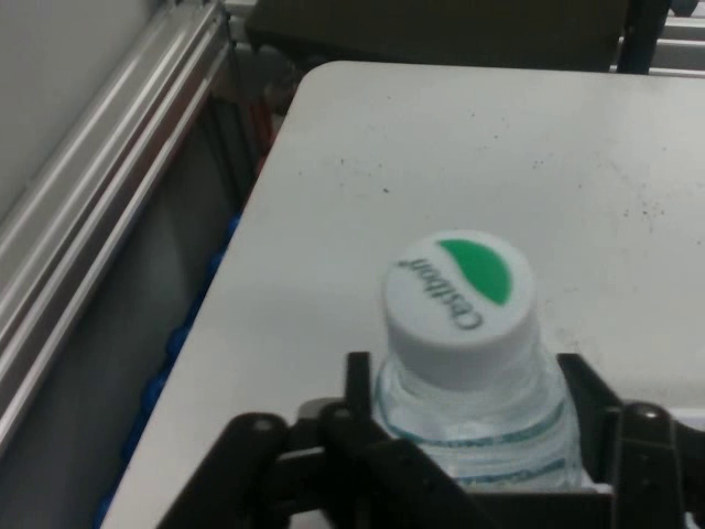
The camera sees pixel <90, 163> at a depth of 55 cm.
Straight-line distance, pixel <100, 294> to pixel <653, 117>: 50 cm.
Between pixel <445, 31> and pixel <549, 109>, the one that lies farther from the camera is pixel <445, 31>.
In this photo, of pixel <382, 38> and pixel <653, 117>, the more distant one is pixel <382, 38>.
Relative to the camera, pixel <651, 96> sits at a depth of 47 cm.
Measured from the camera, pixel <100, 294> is 65 cm away.
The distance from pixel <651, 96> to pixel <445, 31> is 18 cm.
